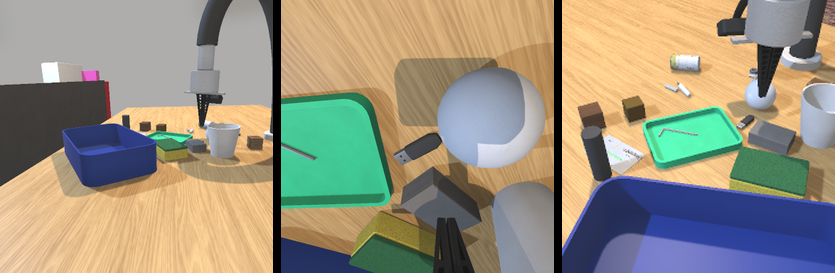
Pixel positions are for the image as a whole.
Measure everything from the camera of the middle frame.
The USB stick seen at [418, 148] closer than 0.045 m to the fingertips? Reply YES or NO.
NO
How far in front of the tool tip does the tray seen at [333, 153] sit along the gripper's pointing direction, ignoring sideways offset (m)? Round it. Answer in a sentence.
The along-axis distance from the fingertips to the tray seen at [333, 153] works out to 0.06 m.
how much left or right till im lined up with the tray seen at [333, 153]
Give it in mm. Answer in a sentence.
Relative to the jaws, the side-to-side position of the tray seen at [333, 153] is 90 mm left.
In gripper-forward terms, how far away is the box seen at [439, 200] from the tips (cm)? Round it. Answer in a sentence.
The box seen at [439, 200] lies ahead of the gripper tips, along the gripper axis, by 4 cm.
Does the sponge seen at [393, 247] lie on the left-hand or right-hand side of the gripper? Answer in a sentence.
To reach the sponge seen at [393, 247], the hand has to go left.
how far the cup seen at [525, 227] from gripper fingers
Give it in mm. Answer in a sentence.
Distance from the claw tips to the cup seen at [525, 227] is estimated at 70 mm.
